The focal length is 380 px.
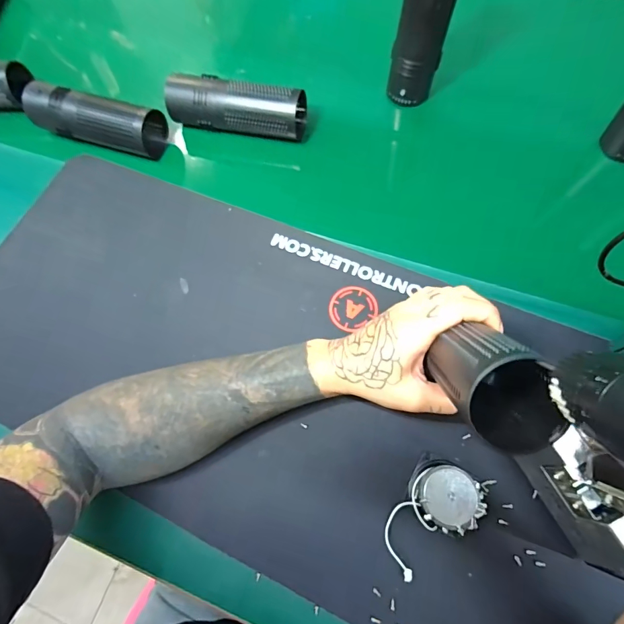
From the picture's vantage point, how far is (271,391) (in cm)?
30.4

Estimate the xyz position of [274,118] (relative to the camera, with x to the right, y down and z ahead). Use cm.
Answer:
(-4.5, -22.9, 45.4)

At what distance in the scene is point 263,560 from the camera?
0.313 m

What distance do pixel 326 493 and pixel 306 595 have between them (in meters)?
0.075

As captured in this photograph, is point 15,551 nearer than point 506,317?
Yes

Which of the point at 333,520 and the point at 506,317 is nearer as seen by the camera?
the point at 333,520

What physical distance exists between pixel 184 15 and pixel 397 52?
1038 mm

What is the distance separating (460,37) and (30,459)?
0.622m

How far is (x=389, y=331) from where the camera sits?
0.287 meters

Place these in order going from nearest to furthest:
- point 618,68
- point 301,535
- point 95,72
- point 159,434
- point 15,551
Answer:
1. point 15,551
2. point 159,434
3. point 301,535
4. point 618,68
5. point 95,72

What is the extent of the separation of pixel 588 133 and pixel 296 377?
18.42 inches

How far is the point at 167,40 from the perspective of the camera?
118.3 centimetres

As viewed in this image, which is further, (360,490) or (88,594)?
(88,594)

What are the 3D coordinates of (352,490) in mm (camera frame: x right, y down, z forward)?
(34, 153, 327)

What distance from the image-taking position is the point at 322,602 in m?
0.299

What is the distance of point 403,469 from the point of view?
32.7cm

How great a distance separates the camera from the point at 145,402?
288 millimetres

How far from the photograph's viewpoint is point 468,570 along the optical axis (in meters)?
0.298

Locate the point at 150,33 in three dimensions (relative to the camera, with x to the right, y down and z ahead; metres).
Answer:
(-0.484, -0.831, 1.145)

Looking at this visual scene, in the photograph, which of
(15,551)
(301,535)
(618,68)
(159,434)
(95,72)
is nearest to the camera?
(15,551)

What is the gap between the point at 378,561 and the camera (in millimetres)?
303

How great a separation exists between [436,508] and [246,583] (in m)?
0.164

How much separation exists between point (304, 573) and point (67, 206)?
1.496 feet
